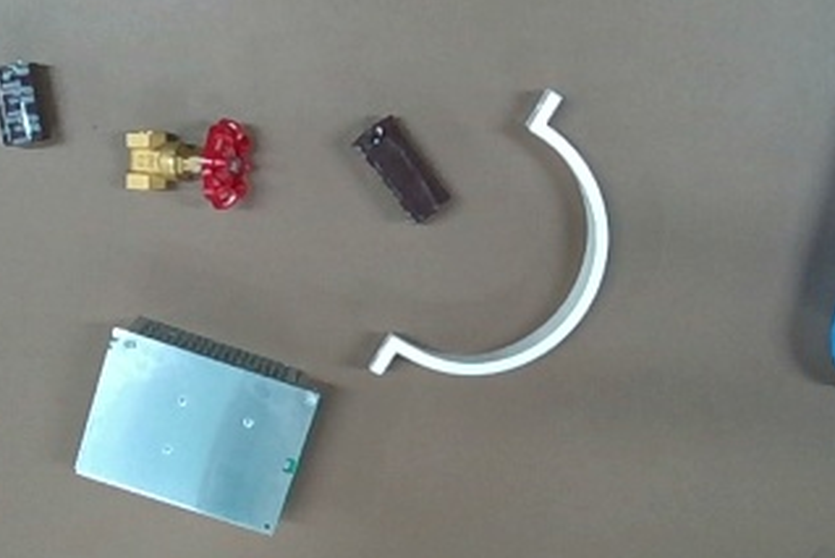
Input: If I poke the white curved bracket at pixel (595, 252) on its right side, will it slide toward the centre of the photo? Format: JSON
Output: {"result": "yes"}
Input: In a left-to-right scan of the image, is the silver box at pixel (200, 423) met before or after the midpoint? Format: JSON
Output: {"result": "before"}
